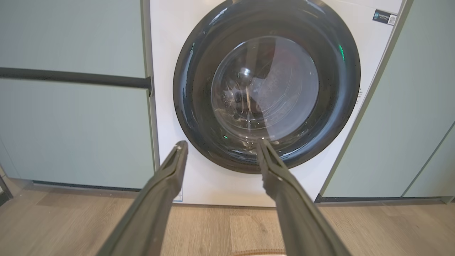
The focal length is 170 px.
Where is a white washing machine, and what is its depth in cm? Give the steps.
Pixel: (261, 59)
Edges: (155, 103), (361, 103)
Apparent size = 361 − 155 = 206 px
True size ≈ 60.3 cm
Distance from the camera = focal length × true size / apparent size = 170 × 60.3 / 206 = 49.8 cm
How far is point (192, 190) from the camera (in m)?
0.64
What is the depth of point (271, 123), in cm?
54.9
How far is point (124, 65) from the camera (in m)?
0.44
